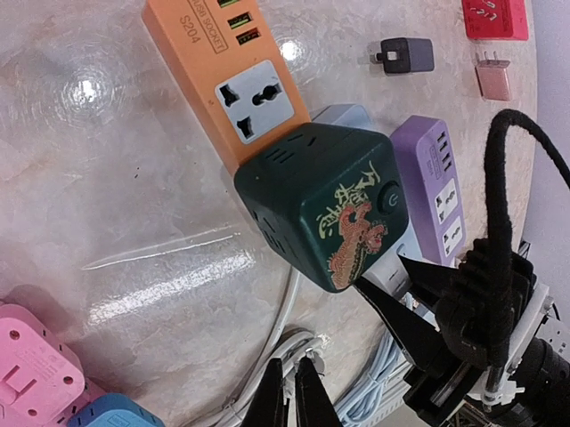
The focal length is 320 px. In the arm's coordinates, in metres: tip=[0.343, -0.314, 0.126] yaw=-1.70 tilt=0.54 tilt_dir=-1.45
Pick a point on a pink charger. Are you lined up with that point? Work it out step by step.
Pink charger: pixel (42, 378)
Going straight down, the gripper lands at: (193, 245)
Offset right in the image ≈ -0.110 m
Offset up in the image ≈ -0.039 m
Image right, in the arm's axes = (cos(yaw), sin(yaw)) = (cos(-1.70), sin(-1.70)) = (-0.129, -0.992)
Image up, in the arm's axes = (-sin(yaw), cos(yaw)) = (0.992, -0.129)
Move = offset right × image right + offset up × image up = -0.110 × (-0.129, -0.992) + (-0.039) × (0.992, -0.129) = (-0.024, 0.114) m
Target = tip + move = (0.343, -0.314) + (-0.024, 0.114) = (0.319, -0.200) m
Distance to move = √((-0.024)² + 0.114²) = 0.116 m
Lined up (within 0.02 m)? 0.116 ≥ 0.02, so no
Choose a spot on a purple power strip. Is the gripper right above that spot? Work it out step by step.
Purple power strip: pixel (422, 144)
Going straight down, the gripper lands at: (193, 245)
Offset right in the image ≈ 0.172 m
Offset up in the image ≈ 0.055 m
Image right, in the arm's axes = (cos(yaw), sin(yaw)) = (cos(-1.70), sin(-1.70)) = (-0.129, -0.992)
Image up, in the arm's axes = (-sin(yaw), cos(yaw)) = (0.992, -0.129)
Move = offset right × image right + offset up × image up = 0.172 × (-0.129, -0.992) + 0.055 × (0.992, -0.129) = (0.032, -0.178) m
Target = tip + move = (0.343, -0.314) + (0.032, -0.178) = (0.375, -0.492) m
Distance to move = √(0.032² + (-0.178)²) = 0.181 m
Lined up (within 0.02 m)? 0.181 ≥ 0.02, so no
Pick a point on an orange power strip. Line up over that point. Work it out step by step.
Orange power strip: pixel (218, 48)
Going straight down, the gripper lands at: (193, 245)
Offset right in the image ≈ 0.012 m
Offset up in the image ≈ 0.110 m
Image right, in the arm's axes = (cos(yaw), sin(yaw)) = (cos(-1.70), sin(-1.70)) = (-0.129, -0.992)
Image up, in the arm's axes = (-sin(yaw), cos(yaw)) = (0.992, -0.129)
Move = offset right × image right + offset up × image up = 0.012 × (-0.129, -0.992) + 0.110 × (0.992, -0.129) = (0.108, -0.026) m
Target = tip + move = (0.343, -0.314) + (0.108, -0.026) = (0.451, -0.340) m
Distance to move = √(0.108² + (-0.026)²) = 0.111 m
Lined up before moving (within 0.02 m)? 0.111 ≥ 0.02, so no
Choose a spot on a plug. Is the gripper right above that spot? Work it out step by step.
Plug: pixel (403, 55)
Going straight down, the gripper lands at: (193, 245)
Offset right in the image ≈ 0.155 m
Offset up in the image ≈ 0.123 m
Image right, in the arm's axes = (cos(yaw), sin(yaw)) = (cos(-1.70), sin(-1.70)) = (-0.129, -0.992)
Image up, in the arm's axes = (-sin(yaw), cos(yaw)) = (0.992, -0.129)
Move = offset right × image right + offset up × image up = 0.155 × (-0.129, -0.992) + 0.123 × (0.992, -0.129) = (0.102, -0.170) m
Target = tip + move = (0.343, -0.314) + (0.102, -0.170) = (0.445, -0.484) m
Distance to move = √(0.102² + (-0.170)²) = 0.198 m
Lined up (within 0.02 m)? 0.198 ≥ 0.02, so no
